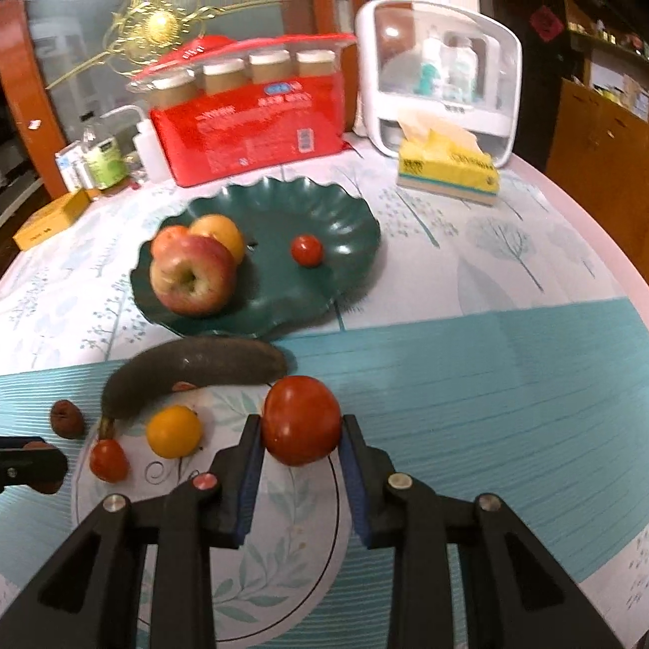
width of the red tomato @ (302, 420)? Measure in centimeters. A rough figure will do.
3
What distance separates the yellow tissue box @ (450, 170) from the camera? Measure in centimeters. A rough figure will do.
30
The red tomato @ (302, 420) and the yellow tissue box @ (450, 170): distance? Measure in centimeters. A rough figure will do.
36
